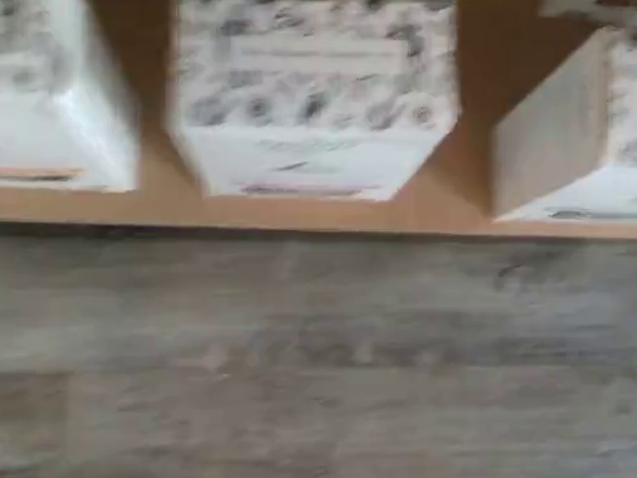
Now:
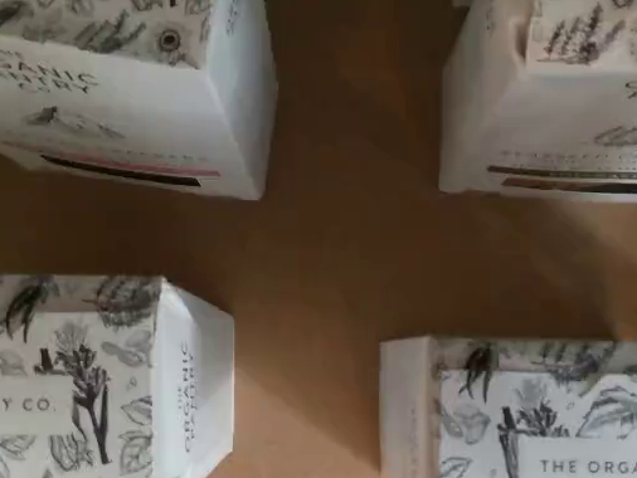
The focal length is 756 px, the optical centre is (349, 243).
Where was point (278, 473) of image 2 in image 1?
[426, 215]
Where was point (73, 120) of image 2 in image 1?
out of view
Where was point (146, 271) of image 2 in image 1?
hidden
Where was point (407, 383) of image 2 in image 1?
[566, 87]
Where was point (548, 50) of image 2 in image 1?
out of view
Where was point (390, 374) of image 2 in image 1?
[528, 117]
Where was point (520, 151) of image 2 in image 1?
out of view
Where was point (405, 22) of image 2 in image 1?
out of view
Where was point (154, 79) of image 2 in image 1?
out of view
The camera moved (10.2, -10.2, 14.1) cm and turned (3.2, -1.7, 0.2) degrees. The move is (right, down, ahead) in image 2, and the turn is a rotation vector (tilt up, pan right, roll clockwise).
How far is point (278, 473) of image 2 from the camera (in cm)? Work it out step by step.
Same point in image 1: (426, 215)
Lens distortion: small
With the camera's turn undone = (426, 215) rotated by (-3.2, 1.7, -0.2) degrees = (449, 257)
Shift in y = 257 − 473 = -216 px
Pixels from centre = 257 − 243 = 14 px
Depth = (focal length × move down − pixels from centre × move ahead) / shift = (756 × (-10.2) − 14 × 14.1) / (-216) = (-7711.2 − 197.4) / (-216) = -7908.6 / (-216) = 36.6 cm
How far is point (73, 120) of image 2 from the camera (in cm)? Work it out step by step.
Same point in image 1: out of view, so can't triangulate
Depth ≈ 27.2 cm
